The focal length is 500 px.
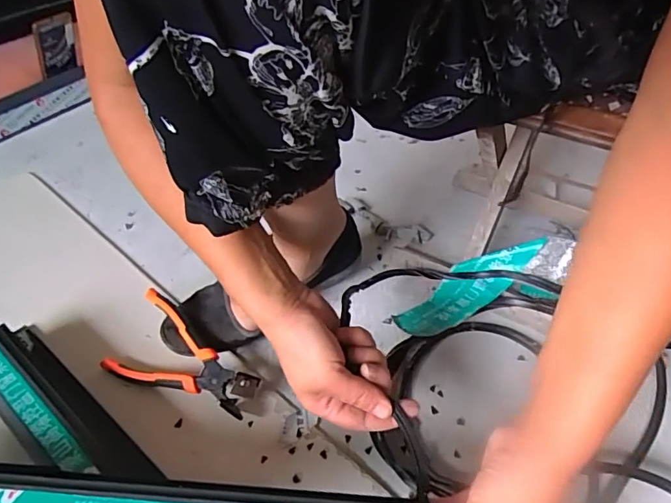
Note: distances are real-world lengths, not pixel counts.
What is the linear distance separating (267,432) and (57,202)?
0.735 meters

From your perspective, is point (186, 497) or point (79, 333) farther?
point (79, 333)

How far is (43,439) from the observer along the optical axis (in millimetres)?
412

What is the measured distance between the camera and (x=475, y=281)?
601 mm

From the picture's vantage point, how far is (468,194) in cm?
76.5

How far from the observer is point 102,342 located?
0.564m

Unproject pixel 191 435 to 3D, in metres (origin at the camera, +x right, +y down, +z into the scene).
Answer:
(-0.142, 0.180, 0.493)

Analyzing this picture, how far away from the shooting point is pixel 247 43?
8.88 inches

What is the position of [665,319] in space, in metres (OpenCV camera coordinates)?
(0.185, 0.038, 0.285)

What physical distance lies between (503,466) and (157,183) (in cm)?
31.6

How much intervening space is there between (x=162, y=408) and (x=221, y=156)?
321mm

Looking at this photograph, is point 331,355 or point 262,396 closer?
point 331,355

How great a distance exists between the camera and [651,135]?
27.5 cm

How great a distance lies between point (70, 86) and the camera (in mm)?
931

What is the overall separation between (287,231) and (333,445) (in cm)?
21.0

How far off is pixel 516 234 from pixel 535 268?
0.476 feet

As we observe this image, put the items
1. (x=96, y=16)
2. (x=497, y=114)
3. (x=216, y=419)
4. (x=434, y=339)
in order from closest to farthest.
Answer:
1. (x=96, y=16)
2. (x=497, y=114)
3. (x=216, y=419)
4. (x=434, y=339)

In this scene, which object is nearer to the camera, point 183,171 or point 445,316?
point 183,171

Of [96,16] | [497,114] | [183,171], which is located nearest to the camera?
[183,171]

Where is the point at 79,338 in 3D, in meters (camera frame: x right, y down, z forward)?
(-0.294, 0.100, 0.568)

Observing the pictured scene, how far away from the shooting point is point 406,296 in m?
0.634

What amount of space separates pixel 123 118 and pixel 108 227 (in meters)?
0.374

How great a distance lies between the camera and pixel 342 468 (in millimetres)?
471
